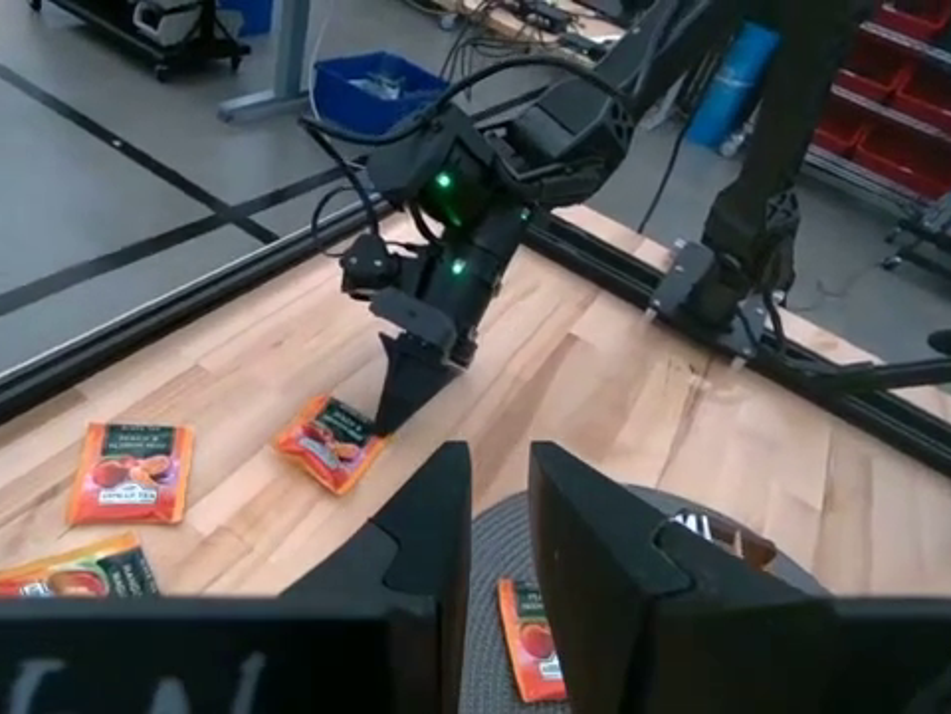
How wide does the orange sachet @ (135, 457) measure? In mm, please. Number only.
65
